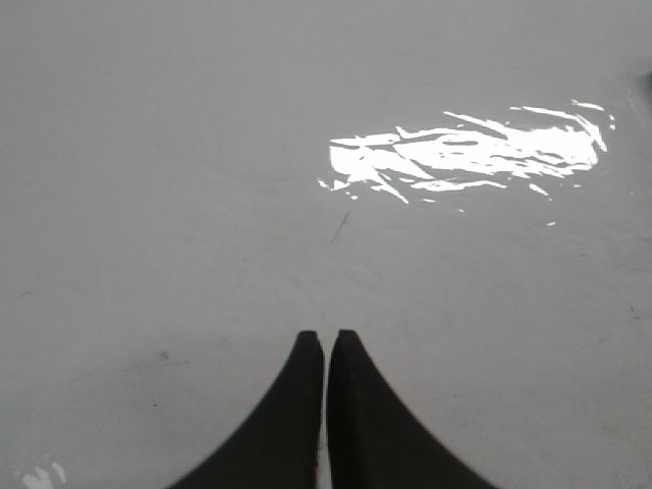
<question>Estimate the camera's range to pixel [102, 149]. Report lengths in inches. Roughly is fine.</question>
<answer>9</answer>
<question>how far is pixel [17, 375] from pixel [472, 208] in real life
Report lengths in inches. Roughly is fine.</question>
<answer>8</answer>
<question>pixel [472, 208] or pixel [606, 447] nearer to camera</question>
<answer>pixel [606, 447]</answer>
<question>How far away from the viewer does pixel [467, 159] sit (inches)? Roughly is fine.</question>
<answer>9</answer>
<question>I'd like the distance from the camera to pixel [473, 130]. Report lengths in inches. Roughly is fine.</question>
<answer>9</answer>
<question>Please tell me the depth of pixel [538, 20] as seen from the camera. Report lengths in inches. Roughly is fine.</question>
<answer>10</answer>
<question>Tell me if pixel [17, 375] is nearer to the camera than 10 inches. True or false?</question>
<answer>true</answer>
